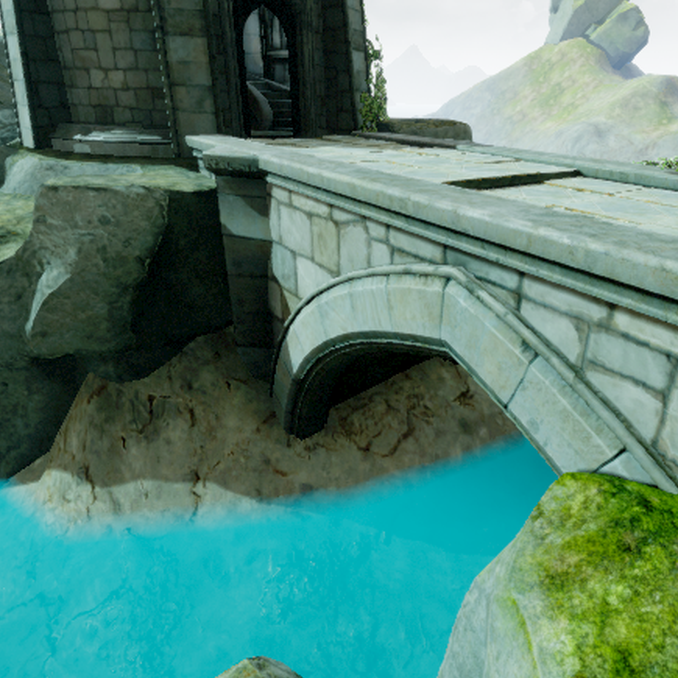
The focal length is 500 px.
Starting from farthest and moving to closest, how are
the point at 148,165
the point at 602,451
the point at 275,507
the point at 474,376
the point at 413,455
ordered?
the point at 148,165 → the point at 413,455 → the point at 275,507 → the point at 474,376 → the point at 602,451

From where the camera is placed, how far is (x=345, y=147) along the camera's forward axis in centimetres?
871

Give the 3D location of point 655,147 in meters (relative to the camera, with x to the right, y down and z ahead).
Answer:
(24.94, -15.11, 35.91)

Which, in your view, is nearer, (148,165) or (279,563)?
(279,563)

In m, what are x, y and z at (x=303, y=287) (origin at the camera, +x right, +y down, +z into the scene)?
(-0.44, -0.70, 6.81)

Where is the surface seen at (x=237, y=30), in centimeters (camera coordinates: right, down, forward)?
(-188, -592, 966)

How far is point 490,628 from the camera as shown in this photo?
9.82 feet

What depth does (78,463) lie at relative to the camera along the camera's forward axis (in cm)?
836

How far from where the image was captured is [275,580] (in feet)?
24.8

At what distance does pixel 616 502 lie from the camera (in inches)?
109

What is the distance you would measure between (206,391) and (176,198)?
3154 mm

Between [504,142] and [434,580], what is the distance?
180 ft

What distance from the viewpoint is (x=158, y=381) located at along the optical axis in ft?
28.2

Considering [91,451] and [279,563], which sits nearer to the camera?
[279,563]

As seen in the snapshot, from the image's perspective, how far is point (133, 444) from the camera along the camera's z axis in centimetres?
842

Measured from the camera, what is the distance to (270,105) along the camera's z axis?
13772 millimetres

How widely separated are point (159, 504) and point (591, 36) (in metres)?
68.1

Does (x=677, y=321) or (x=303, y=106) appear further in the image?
(x=303, y=106)

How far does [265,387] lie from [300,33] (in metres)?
7.29

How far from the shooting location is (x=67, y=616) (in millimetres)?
7448

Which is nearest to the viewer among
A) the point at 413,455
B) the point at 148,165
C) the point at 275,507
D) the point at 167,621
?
the point at 167,621

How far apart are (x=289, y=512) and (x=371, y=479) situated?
141 cm

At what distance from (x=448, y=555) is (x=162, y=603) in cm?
415
